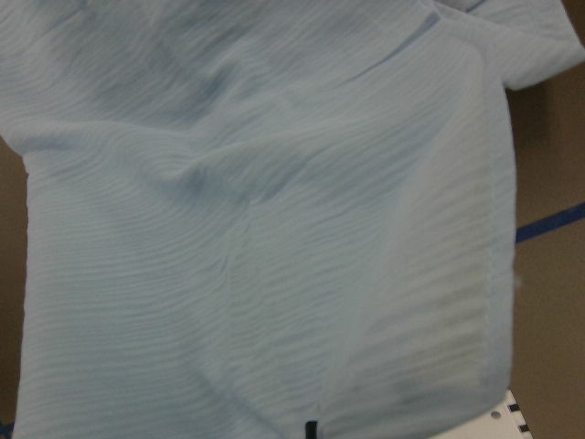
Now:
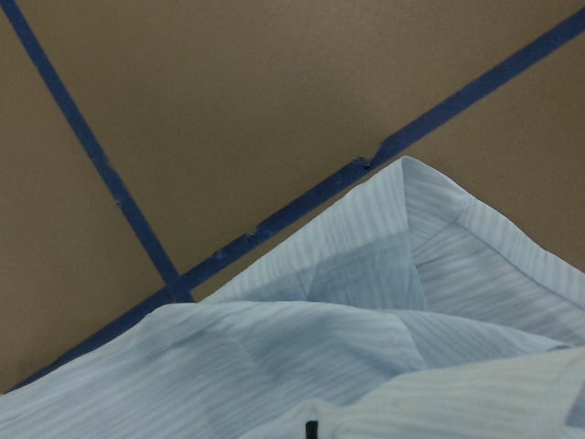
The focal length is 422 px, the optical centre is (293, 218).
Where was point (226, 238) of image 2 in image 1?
out of view
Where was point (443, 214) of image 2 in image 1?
out of view
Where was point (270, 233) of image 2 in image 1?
out of view
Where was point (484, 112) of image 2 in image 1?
out of view
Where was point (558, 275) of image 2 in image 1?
out of view
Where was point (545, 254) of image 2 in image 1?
out of view
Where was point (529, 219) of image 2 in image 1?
out of view
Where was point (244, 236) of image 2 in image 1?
out of view
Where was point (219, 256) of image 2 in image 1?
out of view
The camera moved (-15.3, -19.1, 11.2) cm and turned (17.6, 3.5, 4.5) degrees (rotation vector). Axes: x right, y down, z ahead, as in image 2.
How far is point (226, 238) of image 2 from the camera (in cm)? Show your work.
Same point in image 1: out of view, so can't triangulate
Depth ≈ 22.8 cm
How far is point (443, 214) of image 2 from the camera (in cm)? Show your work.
Same point in image 1: out of view, so can't triangulate
Depth ≈ 20.9 cm
